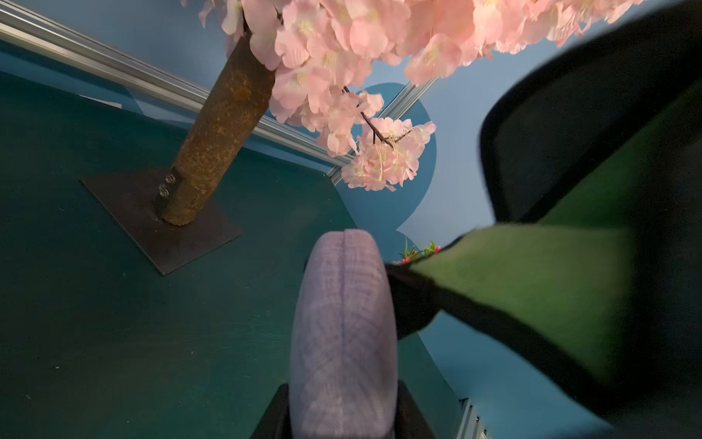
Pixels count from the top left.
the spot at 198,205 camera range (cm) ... 32.6
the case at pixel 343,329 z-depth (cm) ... 7.2
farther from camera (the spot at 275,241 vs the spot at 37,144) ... spot at 275,241
